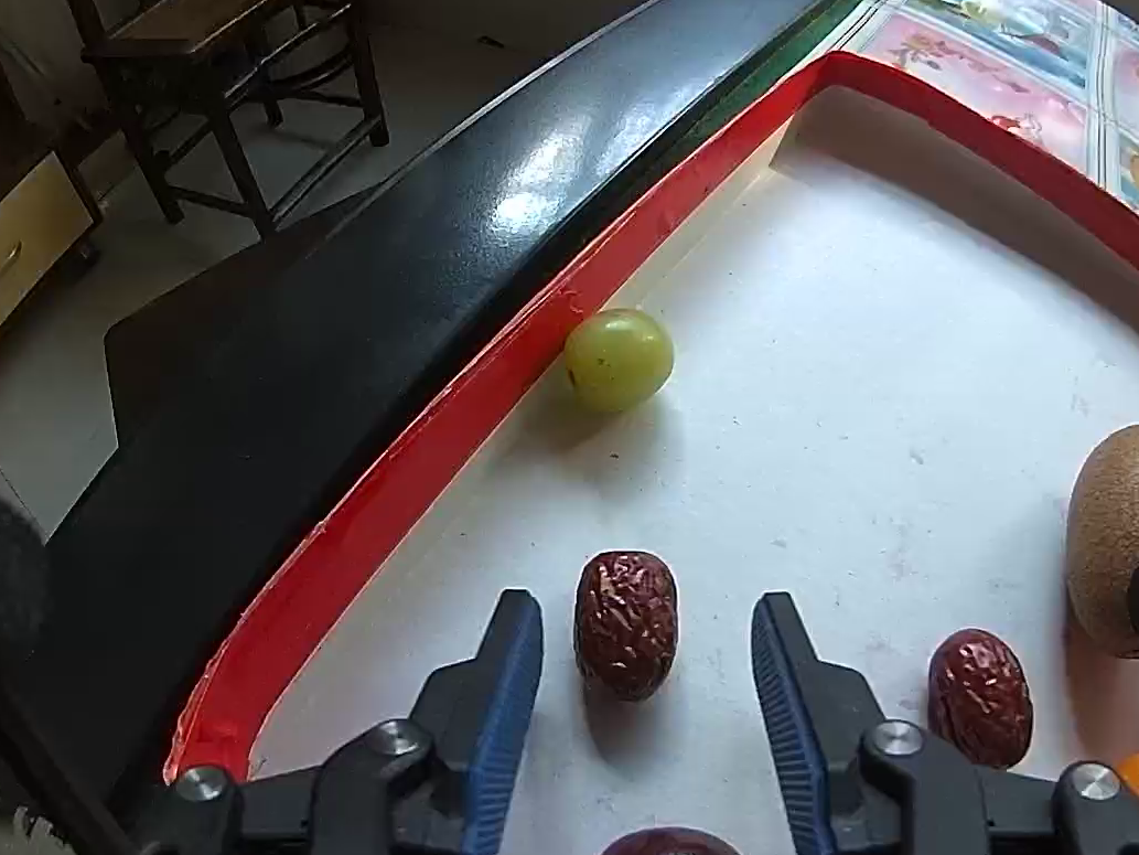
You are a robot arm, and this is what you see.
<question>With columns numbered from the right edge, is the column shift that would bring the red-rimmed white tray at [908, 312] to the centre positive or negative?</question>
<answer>positive</answer>
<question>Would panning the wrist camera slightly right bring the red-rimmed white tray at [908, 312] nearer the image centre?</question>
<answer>yes</answer>
